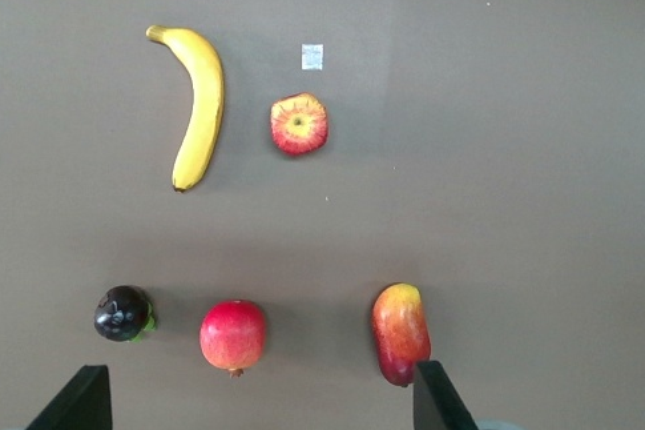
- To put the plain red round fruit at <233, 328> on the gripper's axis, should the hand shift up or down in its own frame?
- It's down.
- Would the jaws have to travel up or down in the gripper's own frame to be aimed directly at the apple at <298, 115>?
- Go up.
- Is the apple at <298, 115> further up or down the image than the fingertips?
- The apple at <298, 115> is further up in the image.
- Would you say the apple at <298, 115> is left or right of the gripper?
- Easy: right.
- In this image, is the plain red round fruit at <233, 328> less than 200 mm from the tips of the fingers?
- no
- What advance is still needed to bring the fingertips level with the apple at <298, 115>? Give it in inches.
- Looks like 15.9 in.
